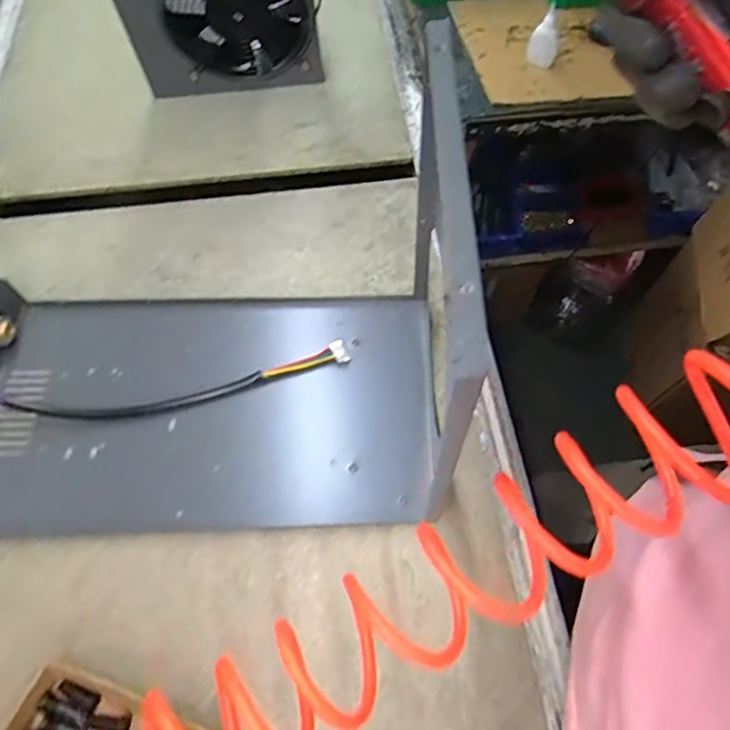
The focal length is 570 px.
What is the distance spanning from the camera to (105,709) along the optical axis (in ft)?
1.80

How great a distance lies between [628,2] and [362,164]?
62.4 centimetres

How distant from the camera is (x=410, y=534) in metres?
0.59

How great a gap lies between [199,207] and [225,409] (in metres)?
0.29

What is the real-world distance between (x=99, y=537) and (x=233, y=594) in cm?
14.9

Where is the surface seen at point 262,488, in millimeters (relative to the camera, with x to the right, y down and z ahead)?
(-102, 124, 633)

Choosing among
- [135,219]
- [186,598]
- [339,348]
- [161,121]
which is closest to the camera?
[186,598]

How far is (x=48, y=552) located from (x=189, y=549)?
0.438 ft

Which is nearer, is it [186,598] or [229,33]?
[186,598]

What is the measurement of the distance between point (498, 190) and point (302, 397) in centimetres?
91.1

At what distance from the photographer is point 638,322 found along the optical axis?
4.919ft

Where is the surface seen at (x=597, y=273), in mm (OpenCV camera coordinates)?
(627, -248, 1464)

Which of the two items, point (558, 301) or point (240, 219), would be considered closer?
point (240, 219)

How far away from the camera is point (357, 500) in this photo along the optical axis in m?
0.61

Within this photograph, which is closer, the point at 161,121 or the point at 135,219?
the point at 135,219

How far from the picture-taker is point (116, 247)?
0.75m

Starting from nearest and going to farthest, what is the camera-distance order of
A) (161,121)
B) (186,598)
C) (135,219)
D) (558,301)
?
(186,598) → (135,219) → (161,121) → (558,301)

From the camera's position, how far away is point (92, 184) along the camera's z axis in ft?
2.70

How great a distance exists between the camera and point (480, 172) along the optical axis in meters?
1.30

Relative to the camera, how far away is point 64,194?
818mm

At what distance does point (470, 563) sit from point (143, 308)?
0.47 metres

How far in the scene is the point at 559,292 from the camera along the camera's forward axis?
151.3cm

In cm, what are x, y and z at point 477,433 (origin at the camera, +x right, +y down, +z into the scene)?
(12.7, 7.3, 63.8)
